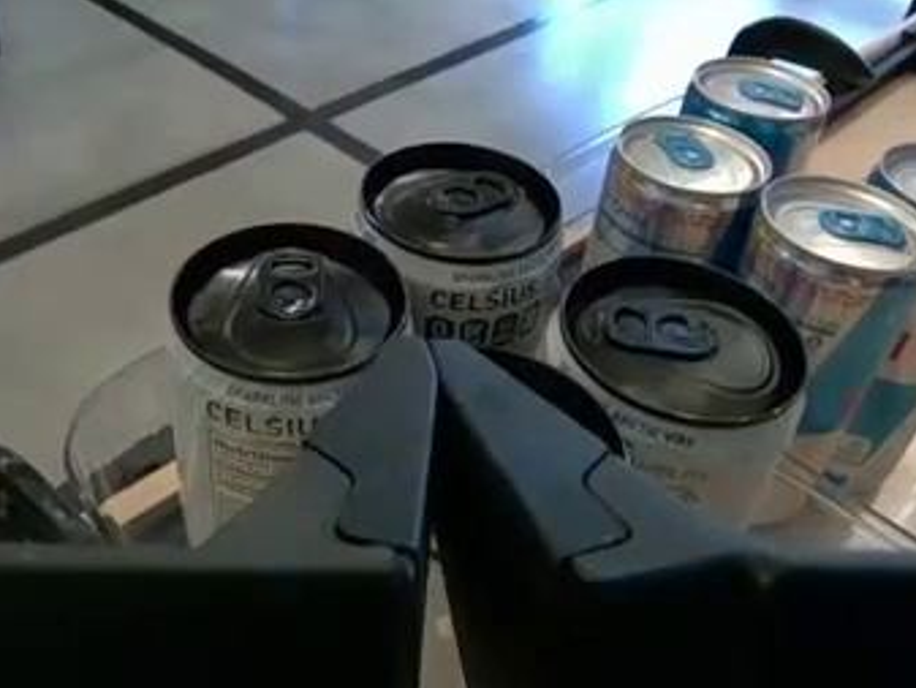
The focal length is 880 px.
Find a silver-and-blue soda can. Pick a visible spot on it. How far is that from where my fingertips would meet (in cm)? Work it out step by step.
Where the fingertips would meet: at (430, 386), depth ≈ 11.0 cm
Silver-and-blue soda can: at (765, 99), depth ≈ 34.5 cm
Forward = object depth - fingertip depth = 34.5 - 11.0 = 23.5 cm
Right of the fingertips ≈ 15.4 cm
Down from the fingertips ≈ -7.1 cm
Total distance = sqrt(forward^2 + right^2 + down^2) = sqrt(23.5^2 + 15.4^2 + (-7.1)^2) = 29.0 cm
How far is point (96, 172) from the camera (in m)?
2.019
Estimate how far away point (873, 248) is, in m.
0.268
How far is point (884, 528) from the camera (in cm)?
34.7
